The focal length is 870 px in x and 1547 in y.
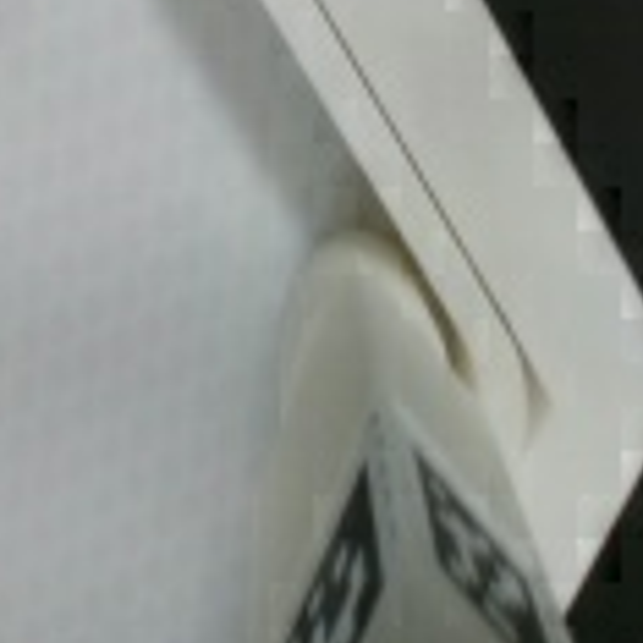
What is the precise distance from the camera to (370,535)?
0.10 m

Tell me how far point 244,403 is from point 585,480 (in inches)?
2.84

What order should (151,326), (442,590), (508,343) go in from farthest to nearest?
1. (151,326)
2. (508,343)
3. (442,590)

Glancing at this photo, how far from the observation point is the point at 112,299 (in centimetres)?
18.4

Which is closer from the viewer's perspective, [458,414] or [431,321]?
[458,414]

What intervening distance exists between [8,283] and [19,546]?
0.03 meters

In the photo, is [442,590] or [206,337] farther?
[206,337]

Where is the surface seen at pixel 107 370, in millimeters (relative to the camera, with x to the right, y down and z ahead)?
(-44, 6, 186)

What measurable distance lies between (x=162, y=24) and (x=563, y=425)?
0.09 meters

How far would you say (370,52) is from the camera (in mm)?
156

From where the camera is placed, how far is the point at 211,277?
185 millimetres

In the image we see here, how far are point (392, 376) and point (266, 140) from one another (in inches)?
2.53

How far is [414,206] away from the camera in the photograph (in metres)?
0.16

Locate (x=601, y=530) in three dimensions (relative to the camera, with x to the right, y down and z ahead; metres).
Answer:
(0.057, 0.024, 0.171)

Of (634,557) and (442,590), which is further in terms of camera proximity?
(634,557)

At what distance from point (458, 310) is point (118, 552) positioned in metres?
0.08

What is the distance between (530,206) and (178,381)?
7.7 centimetres

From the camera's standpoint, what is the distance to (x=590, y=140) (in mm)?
188

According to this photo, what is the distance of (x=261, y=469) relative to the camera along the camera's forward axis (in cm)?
19.1

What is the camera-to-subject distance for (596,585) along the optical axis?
204mm

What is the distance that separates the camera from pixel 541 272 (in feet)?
0.54

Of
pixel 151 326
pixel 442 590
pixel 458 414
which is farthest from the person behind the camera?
pixel 151 326

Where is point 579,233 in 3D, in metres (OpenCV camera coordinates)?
(0.050, -0.010, 0.163)
